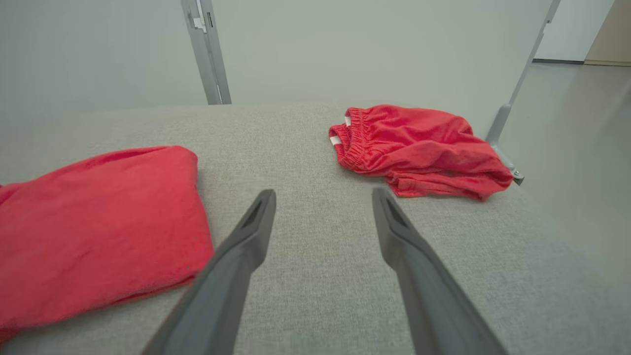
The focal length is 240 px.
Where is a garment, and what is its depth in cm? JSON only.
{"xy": [415, 146], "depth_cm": 25.2}
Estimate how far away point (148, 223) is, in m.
0.18
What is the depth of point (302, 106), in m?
0.42
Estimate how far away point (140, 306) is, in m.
0.17
